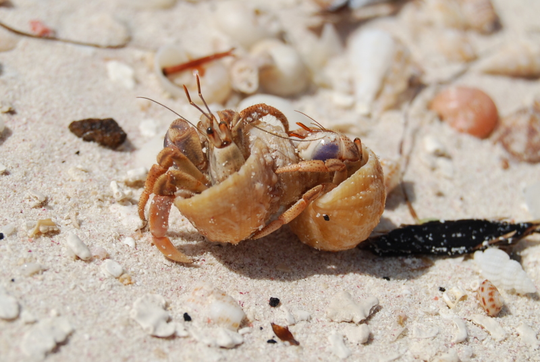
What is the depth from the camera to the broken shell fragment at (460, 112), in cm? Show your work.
Edges: (440, 91), (489, 135)
Physical size across the view ≈ 2.3 cm
Apparent size = √((489 - 440)² + (135 - 91)²) = 66 px
Focal length ≈ 1230 px
Distance = focal length · physical size / apparent size = 1230 · 2.3 / 66 = 42.9 cm
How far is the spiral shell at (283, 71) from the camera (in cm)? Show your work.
Edges: (251, 48), (305, 89)
Physical size across the view ≈ 2.8 cm
Apparent size = √((305 - 251)² + (89 - 48)²) = 68 px
Distance = focal length · physical size / apparent size = 1230 · 2.8 / 68 = 50.6 cm
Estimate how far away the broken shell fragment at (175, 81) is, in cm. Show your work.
Edges: (154, 64), (231, 88)
Physical size across the view ≈ 3.3 cm
Apparent size = √((231 - 154)² + (88 - 64)²) = 81 px
Distance = focal length · physical size / apparent size = 1230 · 3.3 / 81 = 50.1 cm
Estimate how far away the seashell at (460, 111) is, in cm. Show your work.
Edges: (440, 91), (490, 133)
Physical size across the view ≈ 2.3 cm
Apparent size = √((490 - 440)² + (133 - 91)²) = 65 px
Distance = focal length · physical size / apparent size = 1230 · 2.3 / 65 = 43.5 cm
